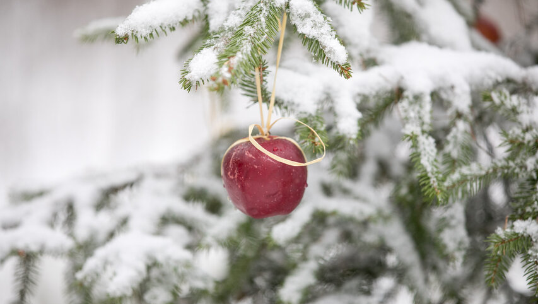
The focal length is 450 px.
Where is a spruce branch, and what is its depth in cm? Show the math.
Location: (427, 166)
Edges: (417, 134), (439, 203)
Size in pixels = sqrt((439 - 417)^2 + (203 - 134)^2) = 72 px
Actual size ≈ 6.9 cm
Depth = focal length * actual size / size in pixels = 450 * 6.9 / 72 = 43.1 cm
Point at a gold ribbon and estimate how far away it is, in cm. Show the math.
Location: (270, 112)
Edges: (284, 11), (284, 163)
Size in pixels = 163 - 11 = 152 px
Actual size ≈ 13.2 cm
Depth = focal length * actual size / size in pixels = 450 * 13.2 / 152 = 39.1 cm
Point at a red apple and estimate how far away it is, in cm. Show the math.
Location: (264, 176)
Edges: (221, 164), (304, 188)
Size in pixels = sqrt((304 - 221)^2 + (188 - 164)^2) = 86 px
Actual size ≈ 7.6 cm
Depth = focal length * actual size / size in pixels = 450 * 7.6 / 86 = 39.8 cm
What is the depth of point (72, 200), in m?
0.632
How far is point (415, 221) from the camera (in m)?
0.617
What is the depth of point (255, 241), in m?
0.606
